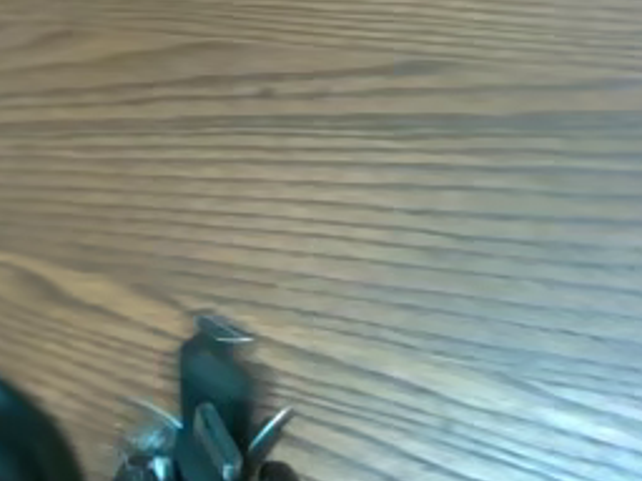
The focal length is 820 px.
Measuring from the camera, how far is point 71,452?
0.310m

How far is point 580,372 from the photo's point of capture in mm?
279

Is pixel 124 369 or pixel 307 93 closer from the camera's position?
pixel 124 369

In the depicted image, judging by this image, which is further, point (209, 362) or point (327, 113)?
point (327, 113)

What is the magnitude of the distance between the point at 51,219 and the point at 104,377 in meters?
0.081

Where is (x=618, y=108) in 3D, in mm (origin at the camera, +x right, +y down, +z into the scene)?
(108, -49, 310)

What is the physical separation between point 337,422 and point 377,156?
10.5 centimetres

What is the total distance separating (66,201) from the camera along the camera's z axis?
0.356 meters

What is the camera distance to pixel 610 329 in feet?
0.925

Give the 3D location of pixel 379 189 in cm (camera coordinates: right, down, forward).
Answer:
(2.2, -2.0, 32.2)

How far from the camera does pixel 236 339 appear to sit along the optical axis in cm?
31.2

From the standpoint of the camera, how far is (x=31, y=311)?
0.339m

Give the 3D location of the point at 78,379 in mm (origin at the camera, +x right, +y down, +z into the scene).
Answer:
(-98, 56, 322)

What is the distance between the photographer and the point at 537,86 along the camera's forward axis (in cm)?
32.2

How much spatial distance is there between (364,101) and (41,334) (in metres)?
0.167

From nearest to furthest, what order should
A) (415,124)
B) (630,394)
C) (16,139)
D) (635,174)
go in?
(630,394)
(635,174)
(415,124)
(16,139)

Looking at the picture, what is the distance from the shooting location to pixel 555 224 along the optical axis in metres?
0.300

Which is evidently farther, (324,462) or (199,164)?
(199,164)

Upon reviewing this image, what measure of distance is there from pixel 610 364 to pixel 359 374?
0.270 ft

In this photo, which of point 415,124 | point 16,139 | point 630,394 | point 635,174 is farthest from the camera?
point 16,139

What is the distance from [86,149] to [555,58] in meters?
0.204

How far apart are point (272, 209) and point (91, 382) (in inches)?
3.95

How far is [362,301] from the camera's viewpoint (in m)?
0.306
